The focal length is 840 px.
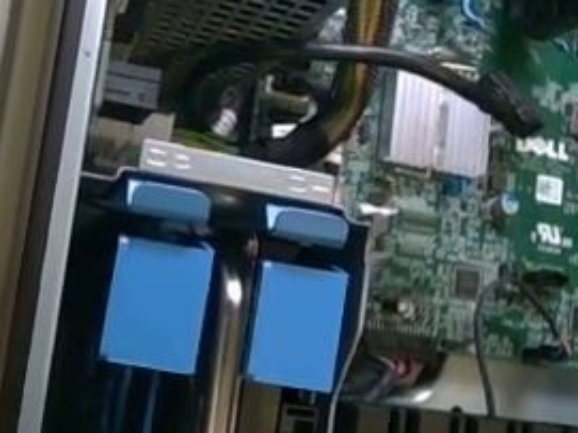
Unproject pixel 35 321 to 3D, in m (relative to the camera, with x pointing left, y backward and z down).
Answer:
(0.047, -0.152, 0.019)

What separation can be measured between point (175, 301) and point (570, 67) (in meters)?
0.27

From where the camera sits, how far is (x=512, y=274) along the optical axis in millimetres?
365

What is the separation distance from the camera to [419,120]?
1.135 feet

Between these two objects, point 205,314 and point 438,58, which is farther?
point 438,58

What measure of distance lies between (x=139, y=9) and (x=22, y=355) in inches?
3.81

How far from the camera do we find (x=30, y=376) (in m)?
0.15

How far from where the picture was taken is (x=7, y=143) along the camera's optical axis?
32.5 centimetres

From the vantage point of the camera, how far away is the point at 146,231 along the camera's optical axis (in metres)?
0.18

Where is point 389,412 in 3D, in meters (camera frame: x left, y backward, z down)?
(-0.030, -0.258, 0.060)

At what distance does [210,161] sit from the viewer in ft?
0.59

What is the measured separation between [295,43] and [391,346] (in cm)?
14.0

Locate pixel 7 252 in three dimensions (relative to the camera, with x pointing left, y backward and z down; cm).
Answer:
(11.0, -32.0, 1.4)

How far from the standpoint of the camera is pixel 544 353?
35.5cm

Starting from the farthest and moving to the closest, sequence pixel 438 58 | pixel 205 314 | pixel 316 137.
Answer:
pixel 438 58, pixel 316 137, pixel 205 314

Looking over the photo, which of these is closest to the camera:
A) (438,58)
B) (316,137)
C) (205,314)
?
(205,314)

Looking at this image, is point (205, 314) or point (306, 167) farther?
point (306, 167)

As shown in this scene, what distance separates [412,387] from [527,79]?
0.14m

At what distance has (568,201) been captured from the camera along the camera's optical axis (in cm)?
37.9

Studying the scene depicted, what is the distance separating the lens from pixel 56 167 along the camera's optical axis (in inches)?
6.16

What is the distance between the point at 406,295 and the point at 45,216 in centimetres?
21.6

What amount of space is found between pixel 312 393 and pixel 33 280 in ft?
0.23
